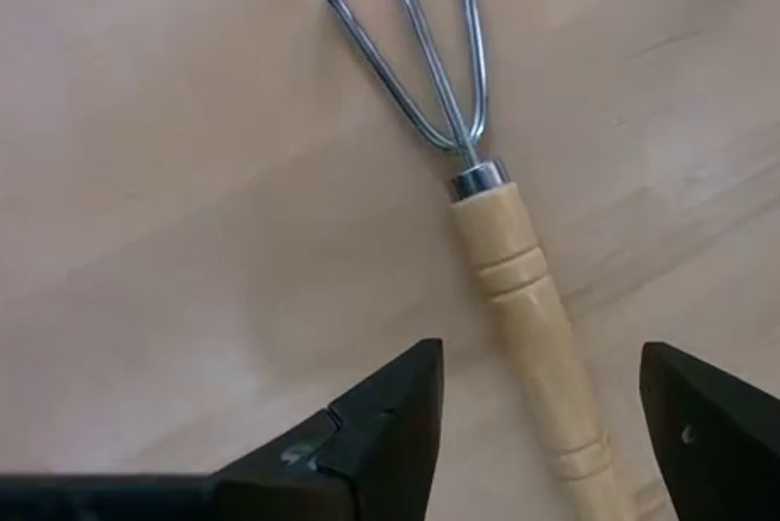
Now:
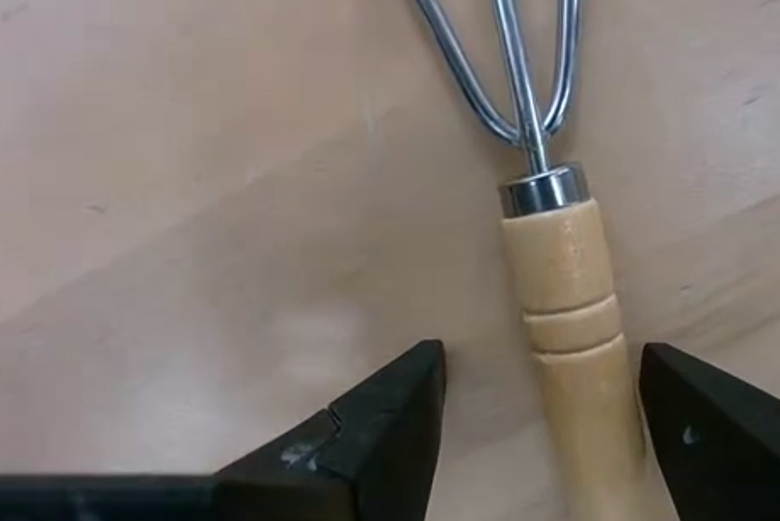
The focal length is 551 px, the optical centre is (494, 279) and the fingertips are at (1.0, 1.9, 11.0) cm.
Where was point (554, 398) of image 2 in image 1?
[506, 330]
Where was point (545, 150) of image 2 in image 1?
[474, 152]
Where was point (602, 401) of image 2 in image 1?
[545, 327]
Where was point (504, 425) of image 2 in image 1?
[466, 360]
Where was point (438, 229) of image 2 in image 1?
[396, 218]
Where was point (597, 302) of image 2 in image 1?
[527, 252]
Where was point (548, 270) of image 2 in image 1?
[489, 234]
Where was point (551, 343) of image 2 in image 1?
[499, 286]
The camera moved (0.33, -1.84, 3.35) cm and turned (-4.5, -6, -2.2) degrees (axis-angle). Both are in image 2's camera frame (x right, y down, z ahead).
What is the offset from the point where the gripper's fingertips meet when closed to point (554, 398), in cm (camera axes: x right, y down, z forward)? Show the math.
Same point in image 1: (506, 330)
Lens distortion: small
Without the rotation = (506, 330) rotated by (4.5, 6, 2.2) degrees = (563, 288)
Shift in y = 288 − 398 = -110 px
Pixels from centre = 288 − 279 = 9 px
Depth = (focal length × move down − pixels from centre × move ahead) / shift = (551 × (-1.84) − 9 × 3.35) / (-110) = (-1013.84 − 30.15) / (-110) = -1043.99 / (-110) = 9.5 cm
Right of the camera = (x − centre x) × depth / focal length = (554 − 494) × 9.5 / 551 = 1.0 cm
Down from the camera = (y − centre y) × depth / focal length = (398 − 279) × 9.5 / 551 = 2.1 cm
From the fingertips = (right, down, depth) − fingertips = (1.0, 2.1, 9.5) − (1.0, 1.9, 11.0) = (0.0, 0.2, -1.5) cm
If I closed now, would that point be between the fingertips? yes
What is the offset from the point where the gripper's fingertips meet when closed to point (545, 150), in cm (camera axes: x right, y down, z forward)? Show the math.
Same point in image 1: (474, 152)
Lens distortion: small
Without the rotation = (474, 152) rotated by (4.5, 6, 2.2) degrees = (538, 106)
Shift in y = 106 − 150 = -44 px
Pixels from centre = 106 − 279 = -173 px
Depth = (focal length × move down − pixels from centre × move ahead) / shift = (551 × (-1.84) − (-173) × 3.35) / (-44) = (-1013.84 − (-579.55)) / (-44) = -434.29 / (-44) = 9.9 cm
Right of the camera = (x − centre x) × depth / focal length = (545 − 494) × 9.9 / 551 = 0.9 cm
Down from the camera = (y − centre y) × depth / focal length = (150 − 279) × 9.9 / 551 = -2.3 cm
From the fingertips = (right, down, depth) − fingertips = (0.9, -2.3, 9.9) − (1.0, 1.9, 11.0) = (-0.1, -4.2, -1.1) cm
If I closed now, would that point be between the fingertips? no
